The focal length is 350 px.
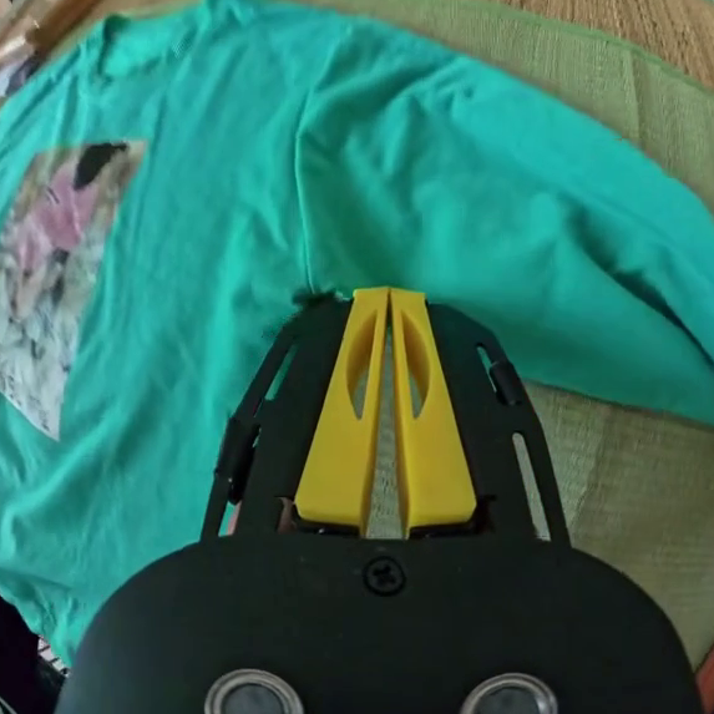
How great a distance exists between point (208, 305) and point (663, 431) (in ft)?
1.043

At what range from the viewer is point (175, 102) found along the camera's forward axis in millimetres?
251

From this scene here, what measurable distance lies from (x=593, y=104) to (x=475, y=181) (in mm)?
140

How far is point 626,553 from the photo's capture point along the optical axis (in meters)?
0.168

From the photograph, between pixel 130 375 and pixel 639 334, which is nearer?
pixel 639 334

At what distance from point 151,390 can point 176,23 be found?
1.406ft

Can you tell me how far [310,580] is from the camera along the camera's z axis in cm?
4.9

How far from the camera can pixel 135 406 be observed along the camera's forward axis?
23.1 cm

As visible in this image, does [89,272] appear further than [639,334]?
Yes

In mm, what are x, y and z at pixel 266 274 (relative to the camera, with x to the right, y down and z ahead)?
(-61, -53, 223)

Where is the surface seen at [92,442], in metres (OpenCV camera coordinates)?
(-0.211, 0.075, 0.233)

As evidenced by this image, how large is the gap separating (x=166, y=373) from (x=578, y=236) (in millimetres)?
293

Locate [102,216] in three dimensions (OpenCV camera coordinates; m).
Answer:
(-0.238, -0.119, 0.255)

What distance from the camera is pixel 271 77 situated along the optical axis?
23.6cm

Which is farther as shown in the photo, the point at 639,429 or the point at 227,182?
the point at 227,182

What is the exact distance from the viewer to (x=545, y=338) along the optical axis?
0.185m

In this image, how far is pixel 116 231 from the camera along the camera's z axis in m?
0.250

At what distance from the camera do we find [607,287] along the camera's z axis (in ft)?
0.561

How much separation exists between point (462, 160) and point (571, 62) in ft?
0.537

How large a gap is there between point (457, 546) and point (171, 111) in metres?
0.381

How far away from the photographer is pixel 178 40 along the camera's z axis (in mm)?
254
